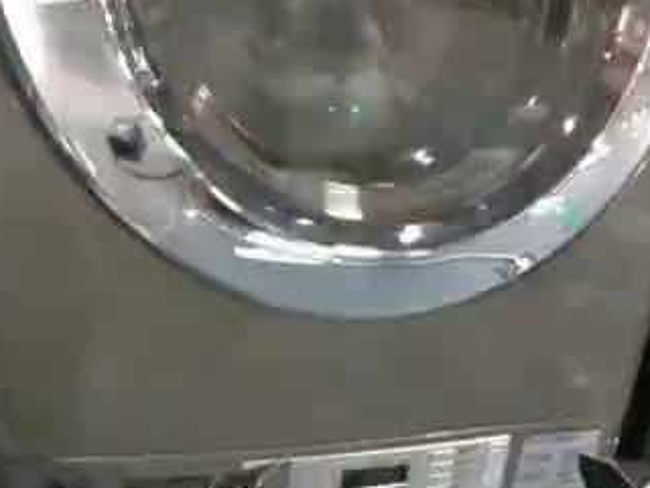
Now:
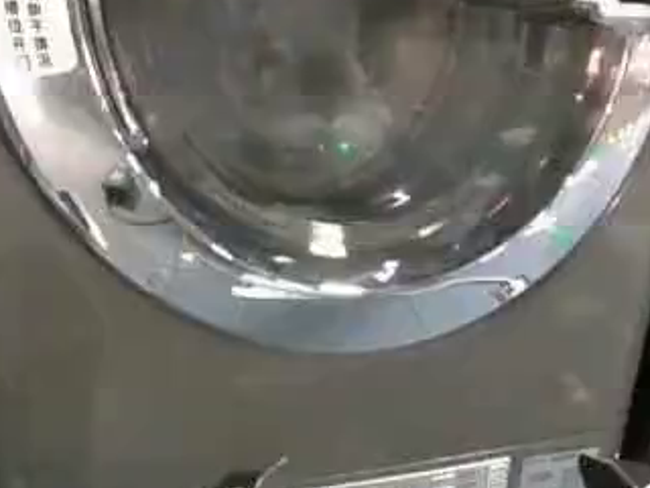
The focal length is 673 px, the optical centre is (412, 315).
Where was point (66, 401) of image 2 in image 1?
[61, 355]
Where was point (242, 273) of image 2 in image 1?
[249, 233]
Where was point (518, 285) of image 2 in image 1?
[524, 263]
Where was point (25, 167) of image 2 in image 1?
[32, 107]
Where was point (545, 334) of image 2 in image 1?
[552, 313]
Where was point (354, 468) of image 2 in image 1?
[353, 439]
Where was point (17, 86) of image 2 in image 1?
[23, 13]
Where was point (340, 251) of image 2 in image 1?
[354, 214]
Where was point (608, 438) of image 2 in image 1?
[609, 422]
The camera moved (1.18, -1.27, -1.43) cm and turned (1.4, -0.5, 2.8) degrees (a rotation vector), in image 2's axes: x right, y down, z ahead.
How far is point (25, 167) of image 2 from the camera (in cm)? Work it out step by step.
Same point in image 1: (32, 107)
Lens distortion: small
Without the rotation = (32, 107) rotated by (-1.4, 0.5, -2.8) degrees = (33, 144)
Parallax in y = 144 - 167 = -23 px
Pixels from centre = 144 - 315 = -171 px
Depth = (focal length * move down - pixels from centre * move ahead) / parallax = (673 * (-1.27) - (-171) * (-1.43)) / (-23) = (-854.71 - 244.53) / (-23) = -1099.24 / (-23) = 47.8 cm
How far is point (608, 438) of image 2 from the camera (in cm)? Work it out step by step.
Same point in image 1: (609, 422)
Lens distortion: small
Without the rotation = (609, 422) rotated by (-1.4, 0.5, -2.8) degrees = (622, 429)
Parallax in x = 622 - 608 = 14 px
Pixels from centre = 622 - 412 = 210 px
Depth = (focal length * move right - pixels from centre * move ahead) / parallax = (673 * 1.18 - 210 * (-1.43)) / 14 = (794.14 - (-300.3)) / 14 = 1094.44 / 14 = 78.2 cm
